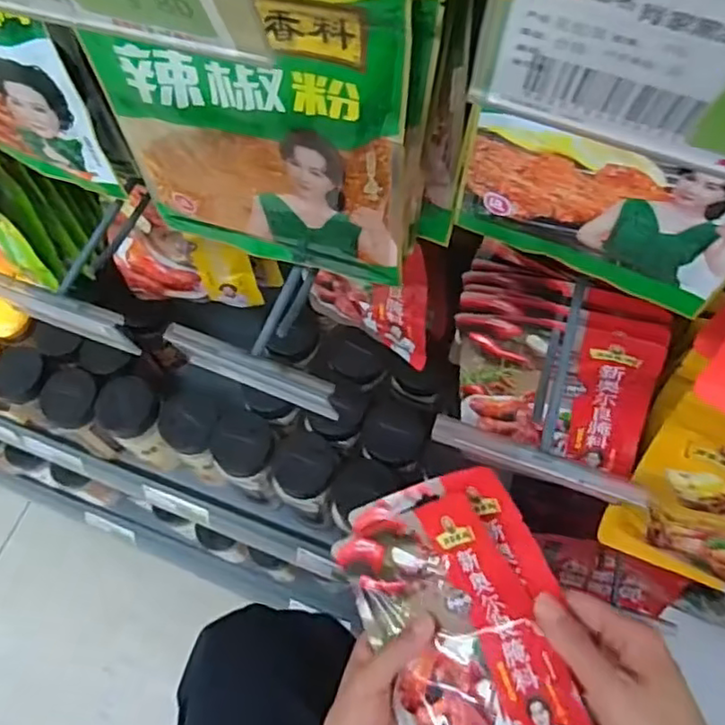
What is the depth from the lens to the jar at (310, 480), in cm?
60.1
